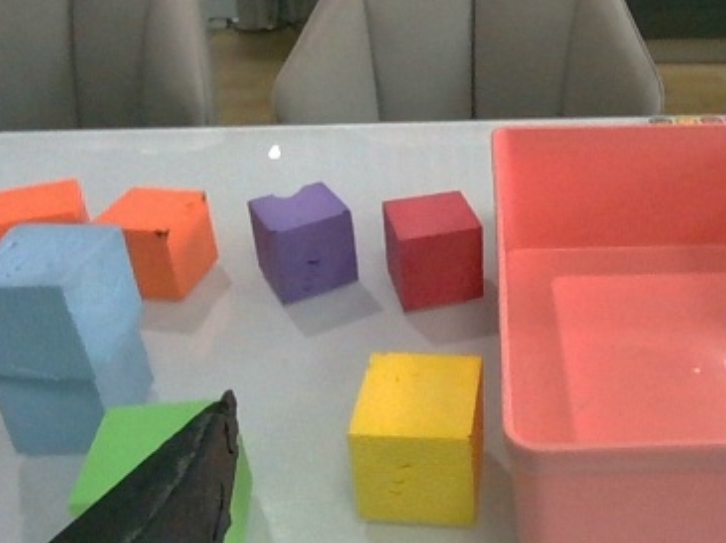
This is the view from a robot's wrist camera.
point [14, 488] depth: 18.6 inches
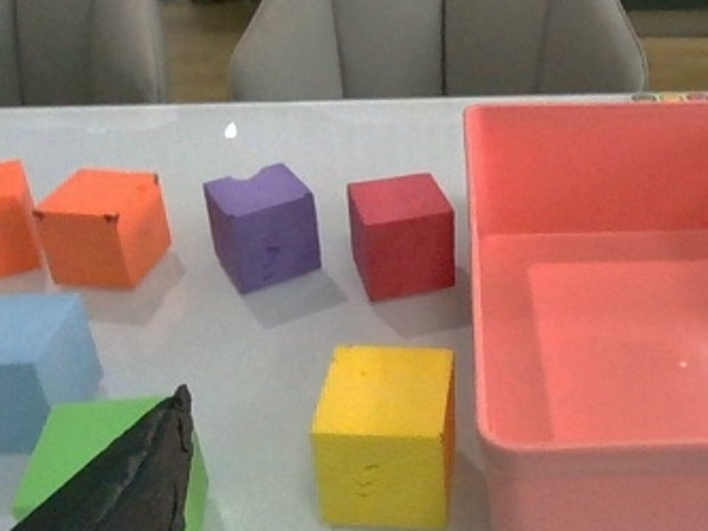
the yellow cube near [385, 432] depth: 15.1 inches
